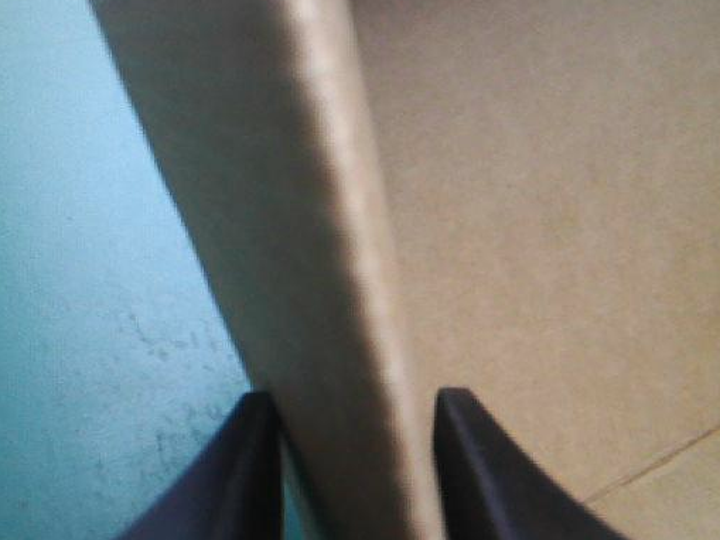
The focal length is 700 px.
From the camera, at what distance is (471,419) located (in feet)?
0.34

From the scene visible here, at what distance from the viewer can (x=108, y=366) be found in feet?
1.28

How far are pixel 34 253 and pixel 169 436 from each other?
0.433ft

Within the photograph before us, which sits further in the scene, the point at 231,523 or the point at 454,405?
the point at 454,405

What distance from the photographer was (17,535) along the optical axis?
353mm

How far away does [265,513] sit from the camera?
97mm

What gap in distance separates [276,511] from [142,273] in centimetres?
33.1

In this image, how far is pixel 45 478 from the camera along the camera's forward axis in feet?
1.20

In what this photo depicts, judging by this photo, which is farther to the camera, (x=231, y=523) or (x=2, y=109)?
(x=2, y=109)

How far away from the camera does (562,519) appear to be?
0.08 metres

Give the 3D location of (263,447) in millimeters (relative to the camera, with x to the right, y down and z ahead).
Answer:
(-13, 25, 98)

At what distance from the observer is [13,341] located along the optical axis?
15.16 inches

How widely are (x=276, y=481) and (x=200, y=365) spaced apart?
0.31 meters

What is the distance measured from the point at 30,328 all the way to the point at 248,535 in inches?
13.69

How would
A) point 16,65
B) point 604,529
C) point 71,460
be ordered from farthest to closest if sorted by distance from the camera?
point 16,65 → point 71,460 → point 604,529

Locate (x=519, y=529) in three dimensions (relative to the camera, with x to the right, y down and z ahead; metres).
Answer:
(0.017, 0.028, 0.076)

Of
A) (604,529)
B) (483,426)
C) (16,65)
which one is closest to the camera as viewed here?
(604,529)

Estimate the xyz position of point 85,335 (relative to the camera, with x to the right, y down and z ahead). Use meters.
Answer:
(-0.154, 0.037, 0.394)

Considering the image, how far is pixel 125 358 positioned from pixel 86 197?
10.4cm

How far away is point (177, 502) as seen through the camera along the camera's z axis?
0.08 meters

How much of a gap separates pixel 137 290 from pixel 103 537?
13.4 cm

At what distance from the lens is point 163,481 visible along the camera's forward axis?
1.236 ft
